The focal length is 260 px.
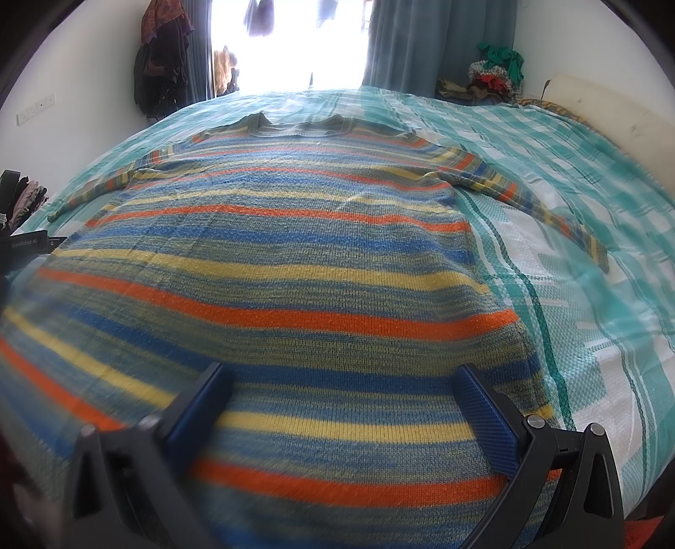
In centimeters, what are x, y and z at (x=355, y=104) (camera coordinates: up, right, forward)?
(53.5, 4.0, 61.5)

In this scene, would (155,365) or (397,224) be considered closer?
(155,365)

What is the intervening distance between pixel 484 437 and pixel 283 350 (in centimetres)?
8.6

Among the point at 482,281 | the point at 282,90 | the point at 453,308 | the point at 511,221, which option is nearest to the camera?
the point at 453,308

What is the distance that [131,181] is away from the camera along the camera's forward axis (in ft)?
0.77

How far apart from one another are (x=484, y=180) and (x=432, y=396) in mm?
273

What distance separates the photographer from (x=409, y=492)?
0.07 meters

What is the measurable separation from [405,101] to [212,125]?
0.85 m

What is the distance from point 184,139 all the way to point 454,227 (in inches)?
20.07

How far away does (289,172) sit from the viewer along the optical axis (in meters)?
0.22

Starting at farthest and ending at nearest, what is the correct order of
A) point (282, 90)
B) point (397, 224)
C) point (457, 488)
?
1. point (282, 90)
2. point (397, 224)
3. point (457, 488)

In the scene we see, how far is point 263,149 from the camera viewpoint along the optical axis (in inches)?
11.11

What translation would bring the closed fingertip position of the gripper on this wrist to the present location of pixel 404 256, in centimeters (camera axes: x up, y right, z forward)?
(5.4, 3.3, 0.8)

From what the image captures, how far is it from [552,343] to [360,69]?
2708mm

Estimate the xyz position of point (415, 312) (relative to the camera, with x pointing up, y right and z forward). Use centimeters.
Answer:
(-1.0, 3.3, 11.2)

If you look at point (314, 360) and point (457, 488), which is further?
point (314, 360)

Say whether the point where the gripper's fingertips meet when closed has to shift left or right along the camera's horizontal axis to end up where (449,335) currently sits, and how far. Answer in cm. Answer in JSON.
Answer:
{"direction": "right", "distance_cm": 4.7}

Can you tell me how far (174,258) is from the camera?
12.9cm

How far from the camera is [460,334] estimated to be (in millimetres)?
106

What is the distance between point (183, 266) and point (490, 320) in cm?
16.0

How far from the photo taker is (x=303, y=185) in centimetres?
20.0

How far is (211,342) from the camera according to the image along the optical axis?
0.10 metres

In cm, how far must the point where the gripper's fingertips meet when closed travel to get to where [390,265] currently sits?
5.5

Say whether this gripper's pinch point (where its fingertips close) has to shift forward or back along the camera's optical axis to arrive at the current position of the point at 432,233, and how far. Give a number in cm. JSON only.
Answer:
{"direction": "forward", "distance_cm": 3.0}

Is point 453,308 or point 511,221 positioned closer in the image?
point 453,308

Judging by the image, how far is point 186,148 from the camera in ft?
1.05

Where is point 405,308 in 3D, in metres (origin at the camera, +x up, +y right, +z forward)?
(-0.009, 0.029, 0.114)
